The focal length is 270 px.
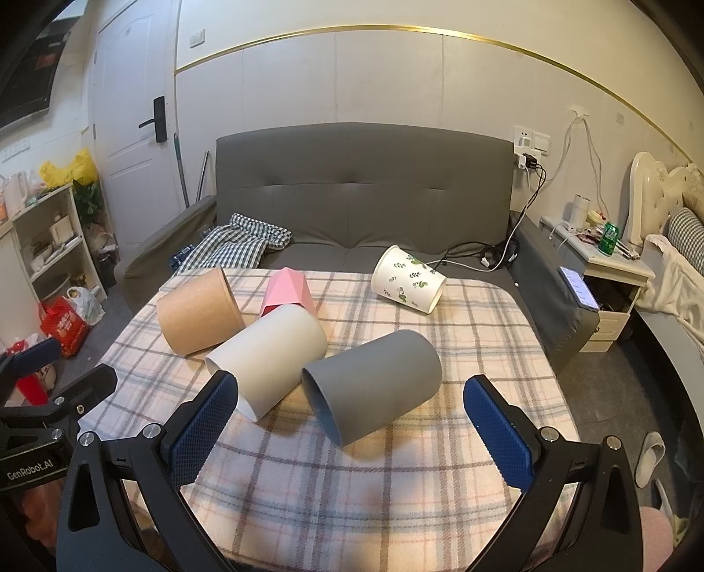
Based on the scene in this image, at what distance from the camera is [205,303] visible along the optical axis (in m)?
0.252

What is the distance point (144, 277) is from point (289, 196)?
1.954ft

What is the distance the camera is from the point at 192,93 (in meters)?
0.823

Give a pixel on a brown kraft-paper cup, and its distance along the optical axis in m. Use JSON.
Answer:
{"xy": [198, 314], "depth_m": 0.249}

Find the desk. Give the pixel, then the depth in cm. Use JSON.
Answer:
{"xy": [396, 497], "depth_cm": 16.2}

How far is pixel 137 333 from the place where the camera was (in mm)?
301

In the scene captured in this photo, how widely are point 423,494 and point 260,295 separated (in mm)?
329

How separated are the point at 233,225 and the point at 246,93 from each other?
0.577 meters

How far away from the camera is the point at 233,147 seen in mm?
891

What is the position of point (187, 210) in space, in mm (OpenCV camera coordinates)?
(-683, -351, 938)

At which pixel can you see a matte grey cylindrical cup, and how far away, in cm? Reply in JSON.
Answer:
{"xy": [378, 385], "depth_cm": 18.4}

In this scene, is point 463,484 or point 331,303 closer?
point 463,484

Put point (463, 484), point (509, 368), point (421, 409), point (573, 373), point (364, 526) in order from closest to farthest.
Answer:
point (364, 526) < point (463, 484) < point (421, 409) < point (509, 368) < point (573, 373)

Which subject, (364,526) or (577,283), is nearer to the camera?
(364,526)

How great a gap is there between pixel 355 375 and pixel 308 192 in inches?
34.12

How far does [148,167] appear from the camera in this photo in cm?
105.3

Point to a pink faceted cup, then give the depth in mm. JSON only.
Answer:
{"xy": [288, 290], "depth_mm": 288}

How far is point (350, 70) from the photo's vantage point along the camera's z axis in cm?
74.4

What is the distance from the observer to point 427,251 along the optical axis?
3.098 ft

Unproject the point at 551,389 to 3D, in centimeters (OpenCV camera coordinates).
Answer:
(22.6, 10.6, 23.2)

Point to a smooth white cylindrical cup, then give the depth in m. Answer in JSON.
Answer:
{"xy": [273, 356], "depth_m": 0.210}

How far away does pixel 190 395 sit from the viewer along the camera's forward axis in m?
0.233
